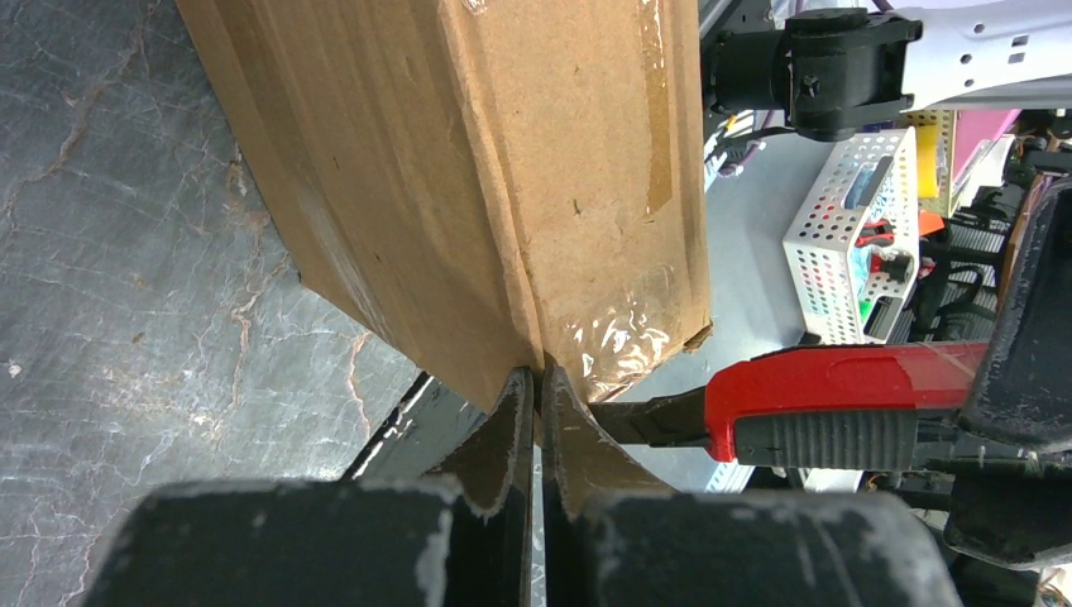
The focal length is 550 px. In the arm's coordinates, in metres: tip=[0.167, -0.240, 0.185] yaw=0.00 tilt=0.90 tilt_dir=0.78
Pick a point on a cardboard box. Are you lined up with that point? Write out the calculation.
Cardboard box: at (467, 132)
Spot straight below the gripper: (347, 286)
Gap right in the picture: about -0.023 m, after correcting for the viewing angle (in raw pixels, the point is right of the landing spot)
Gap up in the picture: about 0.063 m
Picture right, in the arm's axes = (cos(yaw), sin(yaw)) = (cos(0.00), sin(0.00)) = (1.000, 0.000)
Picture up, in the arm's axes = (-sin(yaw), cos(yaw)) = (0.000, 1.000)
Move = gap right * picture right + gap up * picture up = -0.023 * (1.000, 0.000) + 0.063 * (0.000, 1.000) = (-0.023, 0.063) m
New position = tip + move = (0.167, -0.240) + (-0.023, 0.063) = (0.144, -0.177) m
Length of the move = sqrt((-0.023)^2 + 0.063^2) = 0.067 m
Lined up (within 0.02 m)? 0.067 >= 0.02, so no
